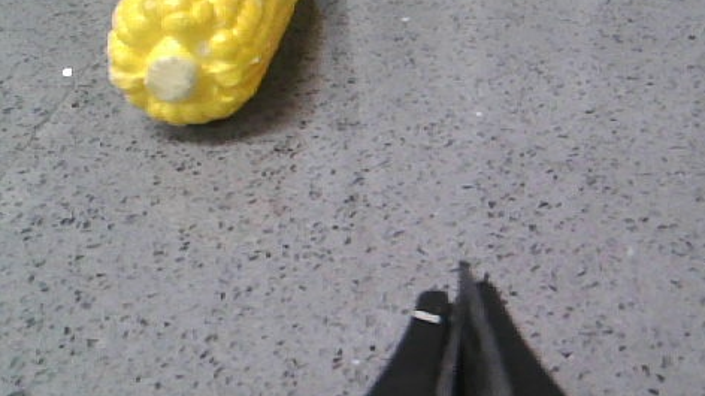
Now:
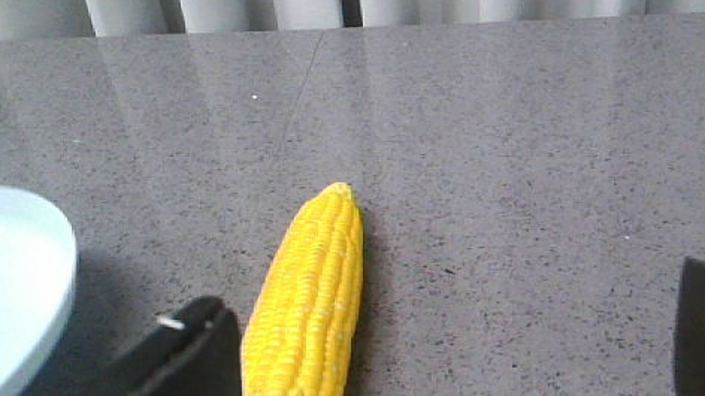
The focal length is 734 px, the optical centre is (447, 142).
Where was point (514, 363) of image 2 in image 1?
[489, 54]
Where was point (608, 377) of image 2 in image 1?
[603, 63]
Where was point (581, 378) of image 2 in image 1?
[571, 65]
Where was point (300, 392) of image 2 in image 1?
[210, 5]
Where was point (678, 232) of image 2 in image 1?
out of view
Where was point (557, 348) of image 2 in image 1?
[542, 42]
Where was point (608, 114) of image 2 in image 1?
out of view
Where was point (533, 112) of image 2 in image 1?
out of view
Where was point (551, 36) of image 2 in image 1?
out of view
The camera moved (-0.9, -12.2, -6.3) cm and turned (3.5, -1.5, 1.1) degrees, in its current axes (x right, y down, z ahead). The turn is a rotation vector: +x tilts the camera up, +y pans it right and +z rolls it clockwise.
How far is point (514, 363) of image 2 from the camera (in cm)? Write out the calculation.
Match in image 1: (489, 54)
Lens distortion: small
With the camera's turn undone = (489, 54) rotated by (-3.5, 1.5, -1.1) degrees = (507, 98)
Disparity in y = 98 - 363 = -265 px
Pixels from centre = 98 - 142 = -44 px
Depth = (focal length × move down - pixels from centre × move ahead) / disparity = (734 × (-12.2) - (-44) × (-6.3)) / (-265) = (-8954.8 - 277.2) / (-265) = -9232 / (-265) = 34.8 cm
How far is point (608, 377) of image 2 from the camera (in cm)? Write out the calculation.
Match in image 1: (603, 63)
Lens distortion: small
With the camera's turn undone = (603, 63) rotated by (-3.5, 1.5, -1.1) degrees = (621, 105)
Disparity in y = 105 - 377 = -272 px
Pixels from centre = 105 - 142 = -37 px
Depth = (focal length × move down - pixels from centre × move ahead) / disparity = (734 × (-12.2) - (-37) × (-6.3)) / (-272) = (-8954.8 - 233.1) / (-272) = -9187.9 / (-272) = 33.8 cm
